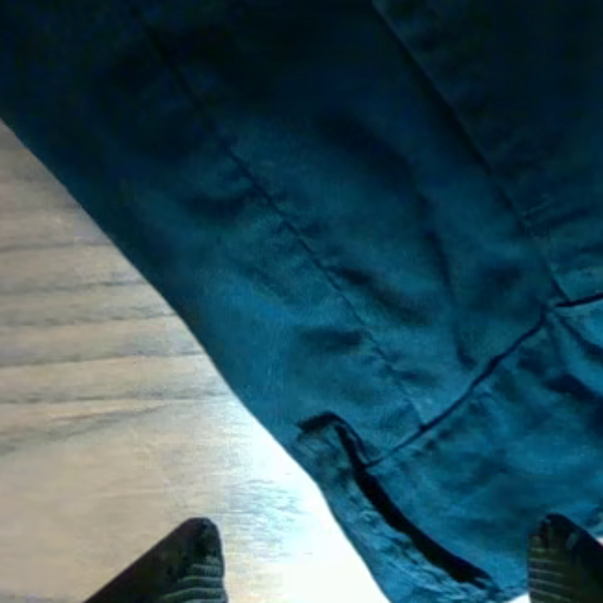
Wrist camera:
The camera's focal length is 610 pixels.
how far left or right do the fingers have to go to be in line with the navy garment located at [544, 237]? Compared with the fingertips, the navy garment sits off to the side by 29 millimetres right.
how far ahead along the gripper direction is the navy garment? The axial distance from the jaws to the navy garment is 29 millimetres.
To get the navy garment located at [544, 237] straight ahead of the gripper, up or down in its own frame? In the tool frame, the vertical direction toward the navy garment located at [544, 237] is up.
